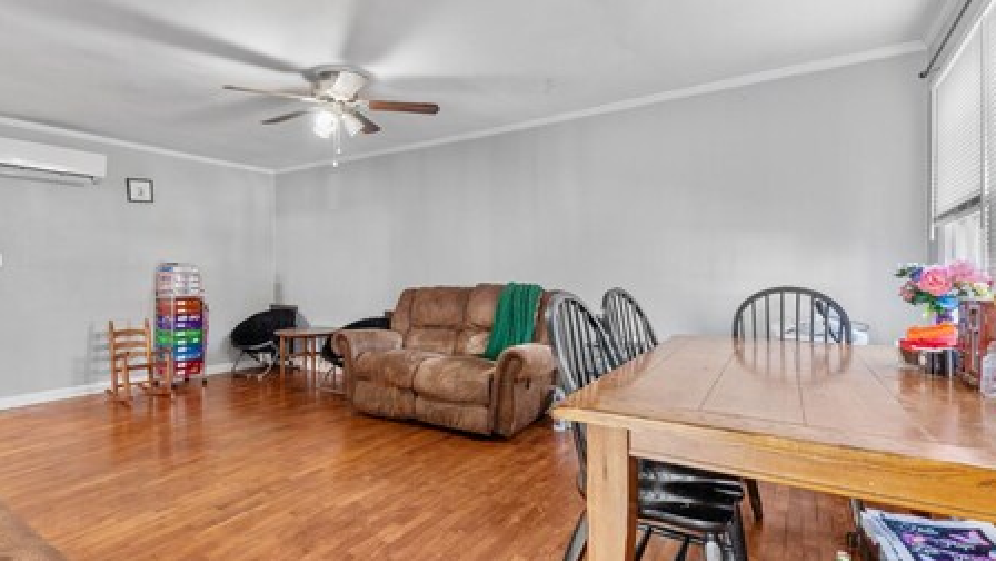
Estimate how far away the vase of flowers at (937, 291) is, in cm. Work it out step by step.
Endpoints: (899, 294), (991, 288)
Real size ≈ 28.0 cm
Apparent size = √((991 − 899)² + (294 − 288)²) = 92 px
Focal length ≈ 520 px
Distance = focal length × real size ÷ apparent size = 520 × 28.0 ÷ 92 = 158.3 cm
